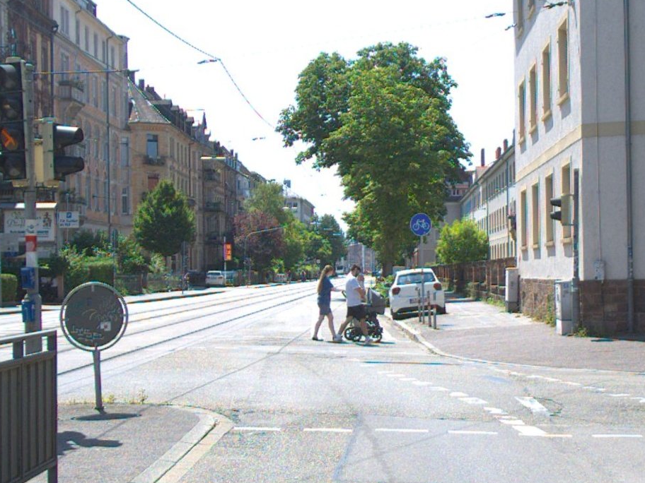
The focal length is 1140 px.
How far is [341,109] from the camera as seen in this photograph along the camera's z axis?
60946 mm

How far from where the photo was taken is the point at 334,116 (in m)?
60.9

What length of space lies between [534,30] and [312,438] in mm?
21885

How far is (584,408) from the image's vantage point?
12691 millimetres

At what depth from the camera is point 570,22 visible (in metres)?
24.3

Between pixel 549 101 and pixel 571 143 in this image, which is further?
pixel 549 101

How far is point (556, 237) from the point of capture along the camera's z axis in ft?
88.1

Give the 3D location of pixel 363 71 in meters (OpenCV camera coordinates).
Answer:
(2.20, -8.52, 60.32)

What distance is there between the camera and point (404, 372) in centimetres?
1696

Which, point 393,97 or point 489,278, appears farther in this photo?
point 393,97

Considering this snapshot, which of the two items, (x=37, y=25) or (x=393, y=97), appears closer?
(x=393, y=97)

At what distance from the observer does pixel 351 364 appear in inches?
744

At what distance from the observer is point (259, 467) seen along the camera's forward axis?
915 centimetres

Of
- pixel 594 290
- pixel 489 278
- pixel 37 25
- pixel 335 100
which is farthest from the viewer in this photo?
pixel 37 25

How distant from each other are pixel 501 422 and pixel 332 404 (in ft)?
6.72

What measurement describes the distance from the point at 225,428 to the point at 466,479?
3.30 metres

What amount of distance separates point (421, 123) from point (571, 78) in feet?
94.4

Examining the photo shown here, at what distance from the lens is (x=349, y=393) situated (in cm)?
1403

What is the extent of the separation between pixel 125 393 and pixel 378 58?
166 feet

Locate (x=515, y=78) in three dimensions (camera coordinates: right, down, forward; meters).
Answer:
(5.94, -4.78, 34.80)

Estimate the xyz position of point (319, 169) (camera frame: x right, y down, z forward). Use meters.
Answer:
(-0.16, -4.01, 66.92)

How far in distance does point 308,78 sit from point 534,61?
33.6m

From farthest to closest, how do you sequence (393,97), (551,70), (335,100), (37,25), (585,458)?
(37,25), (335,100), (393,97), (551,70), (585,458)
